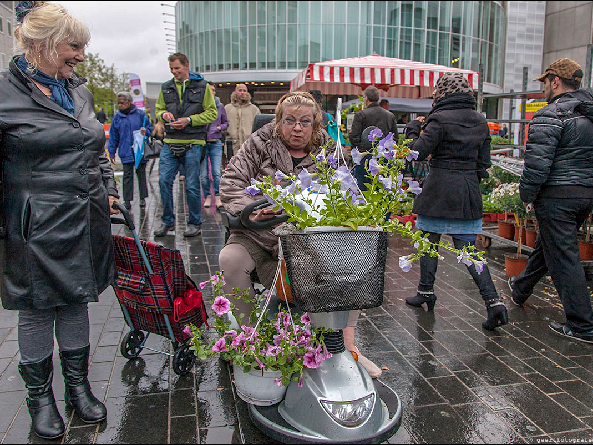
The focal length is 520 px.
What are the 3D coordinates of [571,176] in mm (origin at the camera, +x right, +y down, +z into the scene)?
(2177, -367, 4188)

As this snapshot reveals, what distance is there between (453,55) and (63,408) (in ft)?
150

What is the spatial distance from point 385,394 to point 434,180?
2250mm

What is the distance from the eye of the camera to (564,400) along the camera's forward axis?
322 centimetres

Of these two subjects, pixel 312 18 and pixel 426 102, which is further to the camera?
pixel 312 18

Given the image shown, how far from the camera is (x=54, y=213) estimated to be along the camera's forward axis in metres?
2.50

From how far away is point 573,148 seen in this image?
4.16 meters

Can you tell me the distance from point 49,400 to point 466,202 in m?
3.39

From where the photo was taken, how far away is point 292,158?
3248 millimetres

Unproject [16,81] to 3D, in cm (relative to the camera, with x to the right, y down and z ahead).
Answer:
(-131, -66, 241)

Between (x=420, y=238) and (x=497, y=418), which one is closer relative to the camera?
(x=420, y=238)

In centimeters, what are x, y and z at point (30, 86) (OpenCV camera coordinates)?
(-125, -64, 243)

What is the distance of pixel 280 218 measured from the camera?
2.65m

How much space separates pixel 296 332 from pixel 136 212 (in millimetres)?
7234

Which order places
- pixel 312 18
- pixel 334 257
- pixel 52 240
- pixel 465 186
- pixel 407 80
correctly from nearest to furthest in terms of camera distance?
pixel 334 257 → pixel 52 240 → pixel 465 186 → pixel 407 80 → pixel 312 18

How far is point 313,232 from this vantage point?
6.91 ft

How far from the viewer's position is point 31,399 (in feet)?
8.87

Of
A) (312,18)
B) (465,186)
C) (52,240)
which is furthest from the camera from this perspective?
(312,18)

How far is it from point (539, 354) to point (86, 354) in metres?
3.13

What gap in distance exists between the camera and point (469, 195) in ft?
14.5

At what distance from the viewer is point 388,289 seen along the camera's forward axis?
531 cm

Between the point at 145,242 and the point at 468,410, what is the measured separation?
213cm

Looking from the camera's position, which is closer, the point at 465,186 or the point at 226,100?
the point at 465,186
